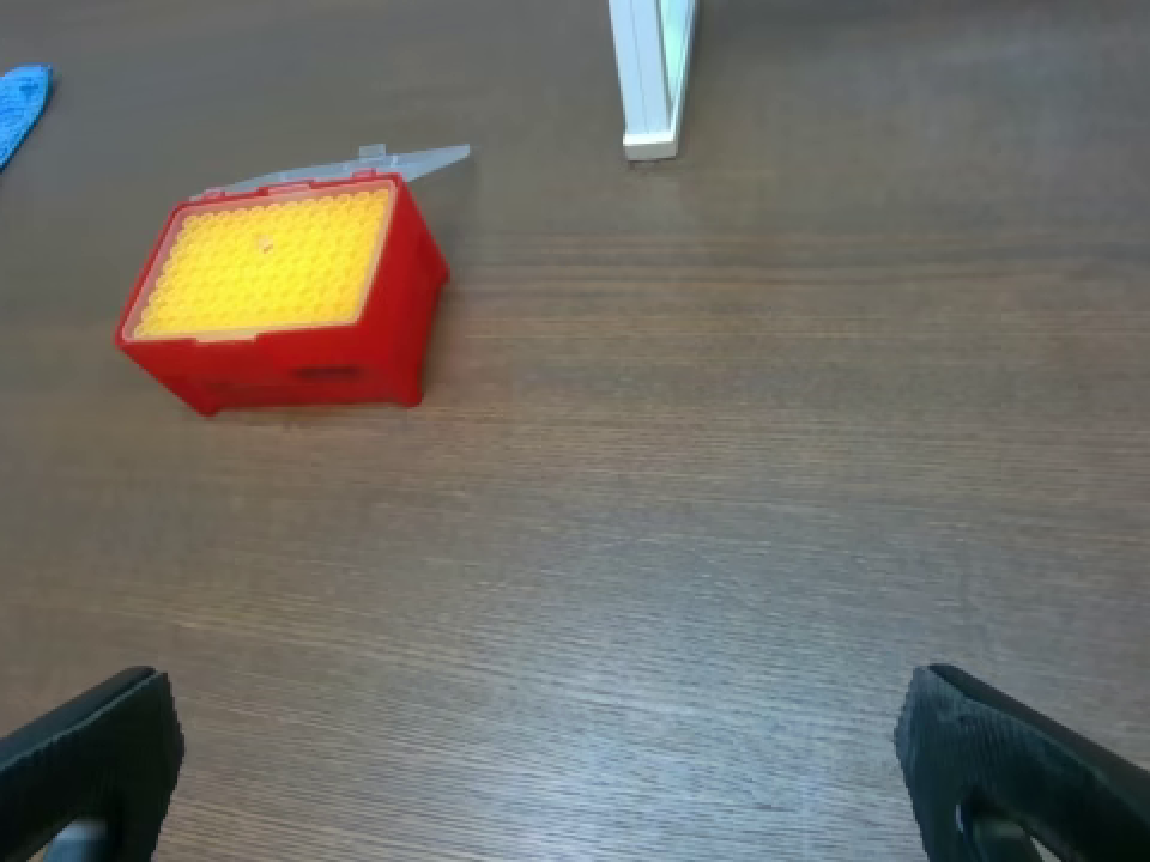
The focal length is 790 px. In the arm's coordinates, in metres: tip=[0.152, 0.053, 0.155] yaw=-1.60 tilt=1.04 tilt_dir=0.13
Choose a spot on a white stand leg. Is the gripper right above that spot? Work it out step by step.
White stand leg: pixel (650, 73)
Where the gripper would land: (685, 806)
Gap right in the image: about 0.011 m (measured in the arm's xy plane; from this camera angle, the point appears left of the landing spot)
Gap up in the image: about 0.301 m
Image right, in the arm's axes = (cos(yaw), sin(yaw)) = (cos(-1.60), sin(-1.60)) = (-0.029, -1.000)
Image up, in the arm's axes = (-sin(yaw), cos(yaw)) = (1.000, -0.029)
Move = gap right * image right + gap up * image up = 0.011 * (-0.029, -1.000) + 0.301 * (1.000, -0.029) = (0.301, -0.020) m
Goal = tip + move = (0.152, 0.053) + (0.301, -0.020) = (0.453, 0.033) m
Length of the move = sqrt(0.301^2 + (-0.020)^2) = 0.302 m
Lined up (within 0.02 m)? 0.302 >= 0.02, so no
